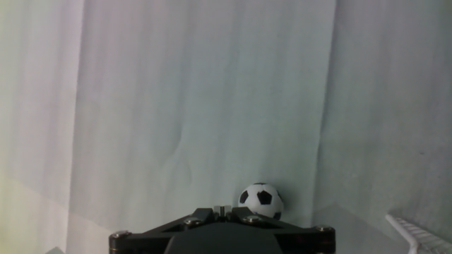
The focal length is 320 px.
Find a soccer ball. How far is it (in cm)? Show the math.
Position in the image: (259, 197)
Endpoints: (242, 192), (283, 206)
Size in pixels = sqrt((283 - 242)**2 + (206 - 192)**2) = 43 px
Physical size ~ 3.2 cm
Distance = focal length * physical size / size in pixels = 320 * 3.2 / 43 = 23.8 cm
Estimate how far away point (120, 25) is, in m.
0.279
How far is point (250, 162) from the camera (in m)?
0.266
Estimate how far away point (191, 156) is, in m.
0.273
